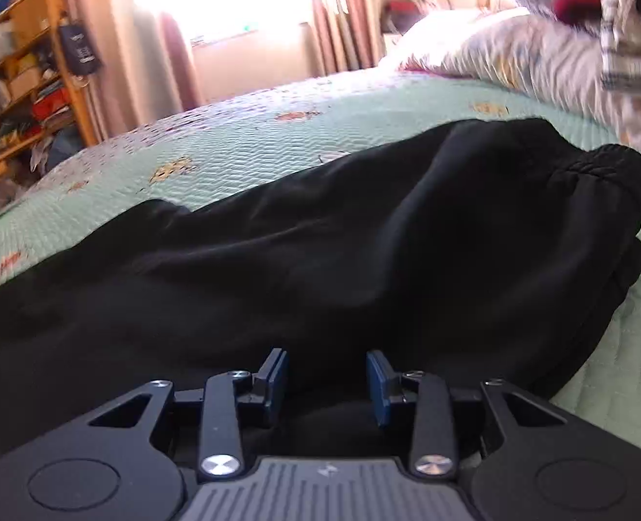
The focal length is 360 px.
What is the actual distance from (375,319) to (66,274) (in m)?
0.28

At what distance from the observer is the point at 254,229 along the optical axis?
10.31 inches

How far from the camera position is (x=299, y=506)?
4.8cm

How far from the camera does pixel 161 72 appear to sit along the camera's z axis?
1985mm

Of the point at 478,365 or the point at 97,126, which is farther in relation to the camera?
the point at 97,126

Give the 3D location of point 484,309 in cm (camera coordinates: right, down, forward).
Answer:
(6.7, 2.0, 13.7)

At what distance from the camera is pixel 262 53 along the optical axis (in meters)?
2.17

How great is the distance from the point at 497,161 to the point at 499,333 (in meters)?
0.12

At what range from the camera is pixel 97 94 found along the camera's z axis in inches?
75.10

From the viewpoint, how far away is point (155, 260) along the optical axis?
9.83 inches

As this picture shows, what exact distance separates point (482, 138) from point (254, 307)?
0.17 m

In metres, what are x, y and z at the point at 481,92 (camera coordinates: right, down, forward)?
(0.316, -0.337, 0.617)

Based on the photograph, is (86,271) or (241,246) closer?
(241,246)

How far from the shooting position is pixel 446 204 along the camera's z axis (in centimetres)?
18.2

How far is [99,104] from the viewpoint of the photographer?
76.36 inches

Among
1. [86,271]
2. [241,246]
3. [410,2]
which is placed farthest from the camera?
[410,2]

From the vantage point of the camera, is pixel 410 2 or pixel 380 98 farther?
pixel 410 2

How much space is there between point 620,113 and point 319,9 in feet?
7.14

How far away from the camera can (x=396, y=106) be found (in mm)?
589

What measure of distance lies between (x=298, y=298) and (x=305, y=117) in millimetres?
542

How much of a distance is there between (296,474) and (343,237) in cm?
16.9

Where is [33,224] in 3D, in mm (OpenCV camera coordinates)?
(-571, -80, 554)

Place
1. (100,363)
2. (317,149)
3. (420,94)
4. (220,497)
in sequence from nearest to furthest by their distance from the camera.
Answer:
1. (220,497)
2. (100,363)
3. (317,149)
4. (420,94)
